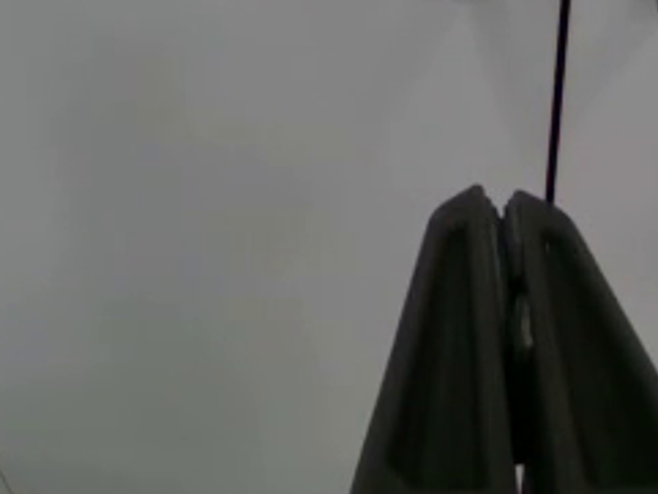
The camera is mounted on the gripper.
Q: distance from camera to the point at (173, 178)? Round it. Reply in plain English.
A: In this image, the depth of the point at (173, 178) is roughly 18 in.
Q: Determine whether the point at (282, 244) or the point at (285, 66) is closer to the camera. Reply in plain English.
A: Looking at the point at (282, 244) and the point at (285, 66), the camera sits closer to the point at (285, 66).
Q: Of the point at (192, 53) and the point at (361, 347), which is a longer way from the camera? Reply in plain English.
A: When the point at (192, 53) and the point at (361, 347) are compared by camera distance, the farther is the point at (361, 347).
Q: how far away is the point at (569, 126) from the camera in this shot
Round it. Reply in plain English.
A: The depth of the point at (569, 126) is 15 in.
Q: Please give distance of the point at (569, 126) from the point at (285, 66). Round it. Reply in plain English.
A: The estimated distance from the point at (285, 66) to the point at (569, 126) is 5 in.
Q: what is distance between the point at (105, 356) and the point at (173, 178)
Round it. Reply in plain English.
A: The distance separating the point at (105, 356) and the point at (173, 178) is roughly 6 in.
